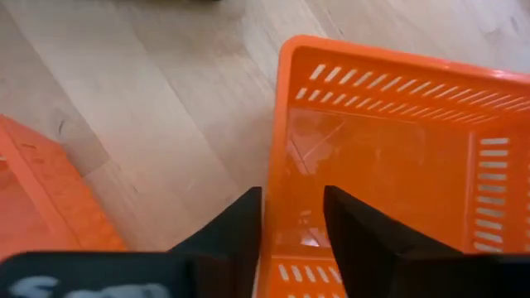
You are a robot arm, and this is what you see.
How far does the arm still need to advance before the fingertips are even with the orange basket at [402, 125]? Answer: 5 cm
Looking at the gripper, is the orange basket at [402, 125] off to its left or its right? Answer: Right
